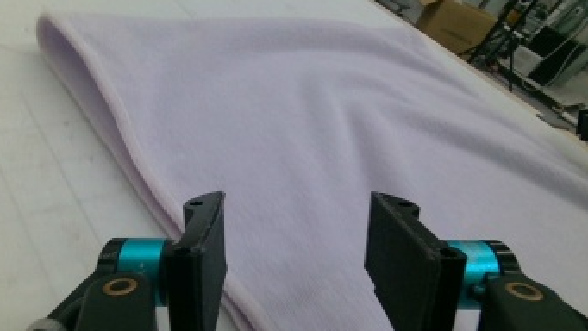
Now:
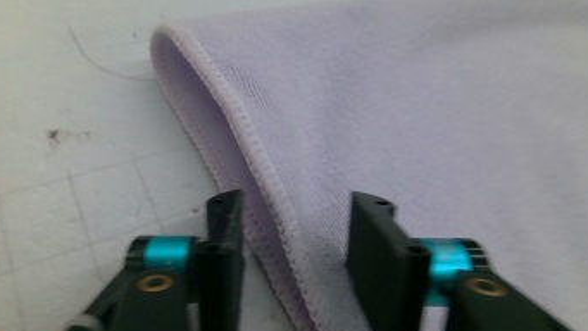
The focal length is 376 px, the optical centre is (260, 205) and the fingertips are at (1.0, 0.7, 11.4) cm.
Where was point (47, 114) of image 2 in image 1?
out of view
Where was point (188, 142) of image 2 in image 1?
[69, 97]
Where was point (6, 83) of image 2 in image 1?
out of view
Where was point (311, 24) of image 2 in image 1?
[155, 29]
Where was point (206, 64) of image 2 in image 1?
[84, 46]
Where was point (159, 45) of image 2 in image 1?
[43, 29]
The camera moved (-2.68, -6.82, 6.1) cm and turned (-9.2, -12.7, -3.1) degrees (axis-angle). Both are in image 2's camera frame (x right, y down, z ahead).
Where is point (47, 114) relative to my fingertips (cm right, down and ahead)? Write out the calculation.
In image 1: out of view, so can't triangulate
Depth by eye ≈ 12.4 cm
Right of the camera = (x - centre x) · depth / focal length = (47 - 260) · 12.4 / 376 = -7.0 cm
Down from the camera = (y - centre y) · depth / focal length = (114 - 205) · 12.4 / 376 = -3.0 cm
From the fingertips = (right, down, depth) - fingertips = (-7.0, -3.0, 12.4) - (1.0, 0.7, 11.4) = (-8.0, -3.7, 1.0) cm
If I closed now, would that point be between the fingertips? no
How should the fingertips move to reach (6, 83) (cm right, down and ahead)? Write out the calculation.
In image 1: out of view, so can't triangulate
Depth by eye ≈ 12.8 cm
Right of the camera ≈ -8.8 cm
Down from the camera ≈ -4.2 cm
From the fingertips = (right, down, depth) - fingertips = (-8.8, -4.2, 12.8) - (1.0, 0.7, 11.4) = (-9.8, -4.9, 1.4) cm
If I closed now, would that point be between the fingertips? no
